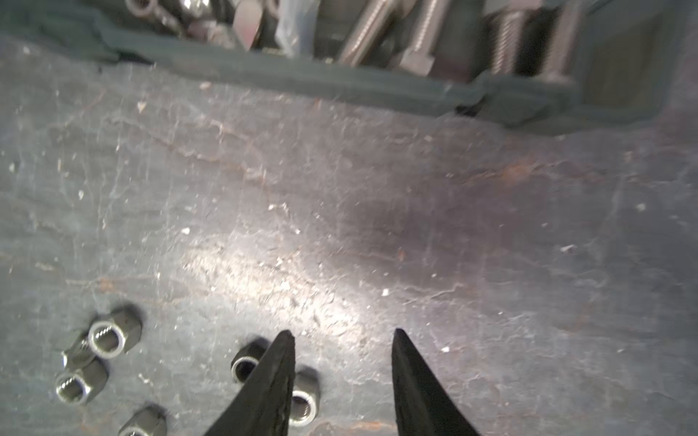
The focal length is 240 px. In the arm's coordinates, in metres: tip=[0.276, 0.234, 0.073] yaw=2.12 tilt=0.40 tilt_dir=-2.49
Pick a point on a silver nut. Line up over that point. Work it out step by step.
Silver nut: pixel (302, 404)
Spot straight below the gripper: (344, 285)
Offset right in the image ≈ -0.027 m
Offset up in the image ≈ -0.070 m
Image right, in the arm's axes = (cos(yaw), sin(yaw)) = (cos(2.12), sin(2.12)) = (-0.522, 0.853)
Image up, in the arm's axes = (-sin(yaw), cos(yaw)) = (-0.853, -0.522)
Move = offset right × image right + offset up × image up = -0.027 × (-0.522, 0.853) + (-0.070) × (-0.853, -0.522) = (0.074, 0.014) m
New position = tip + move = (0.276, 0.234) + (0.074, 0.014) = (0.350, 0.248) m
Distance to move = √(0.074² + 0.014²) = 0.075 m
Already lined up (within 0.02 m)? 0.075 ≥ 0.02, so no
